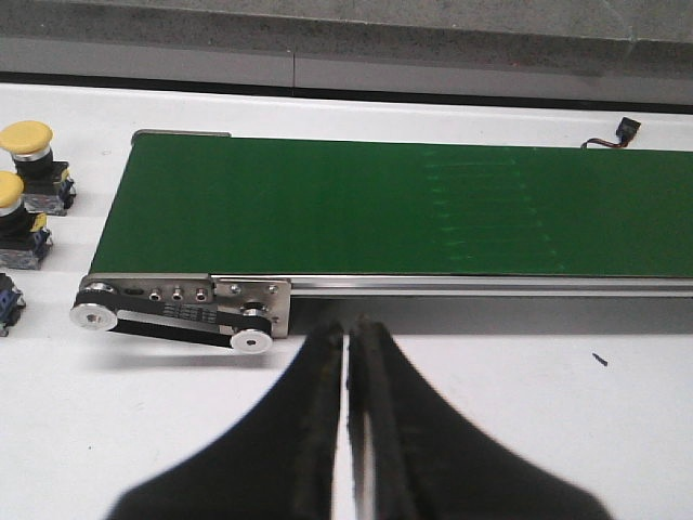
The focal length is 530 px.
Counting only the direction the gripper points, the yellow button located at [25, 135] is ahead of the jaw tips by 324 mm.
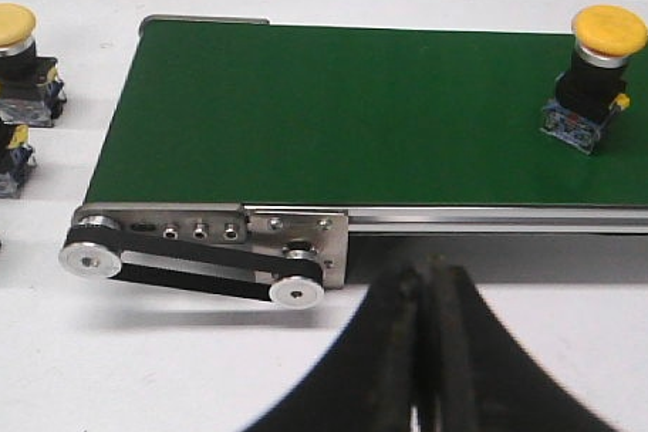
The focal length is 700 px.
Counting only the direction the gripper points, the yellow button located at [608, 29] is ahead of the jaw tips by 264 mm.
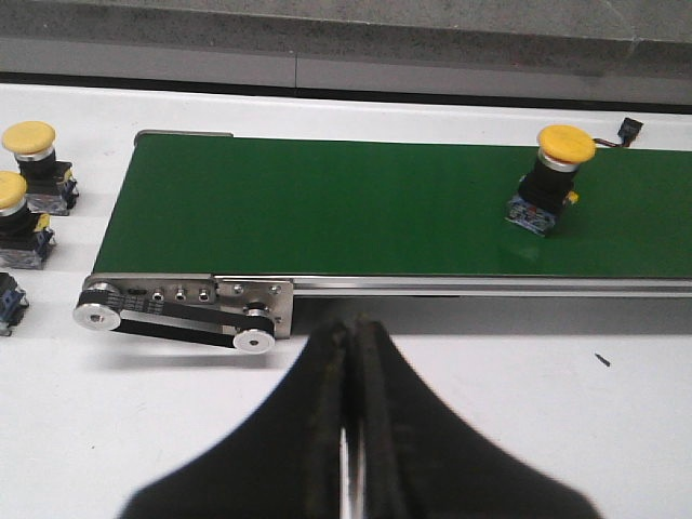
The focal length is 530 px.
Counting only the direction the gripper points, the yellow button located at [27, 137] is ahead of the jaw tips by 321 mm.
